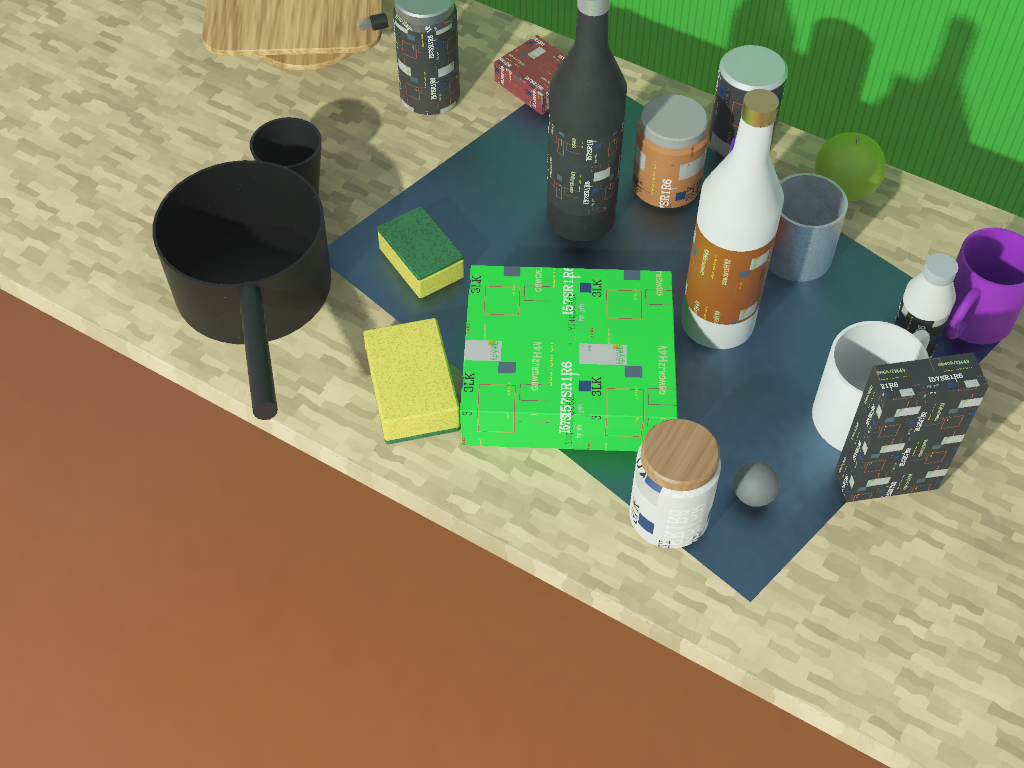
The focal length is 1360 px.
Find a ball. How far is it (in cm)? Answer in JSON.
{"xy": [756, 483], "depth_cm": 124.8}
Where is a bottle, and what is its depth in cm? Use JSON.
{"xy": [929, 299], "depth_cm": 129.0}
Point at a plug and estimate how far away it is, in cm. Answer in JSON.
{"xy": [373, 22], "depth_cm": 151.0}
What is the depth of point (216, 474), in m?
2.381
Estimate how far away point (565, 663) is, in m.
2.176
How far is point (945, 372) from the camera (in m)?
1.161
